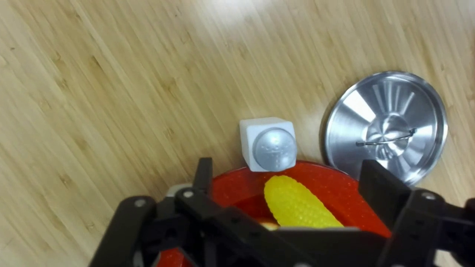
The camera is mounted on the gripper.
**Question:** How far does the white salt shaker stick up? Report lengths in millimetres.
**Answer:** Its top is 67 millimeters up.

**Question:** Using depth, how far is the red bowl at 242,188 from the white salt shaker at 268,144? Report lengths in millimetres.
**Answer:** Best guess: 73 millimeters.

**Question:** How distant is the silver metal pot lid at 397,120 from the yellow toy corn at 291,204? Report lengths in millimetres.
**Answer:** Approximately 130 millimeters.

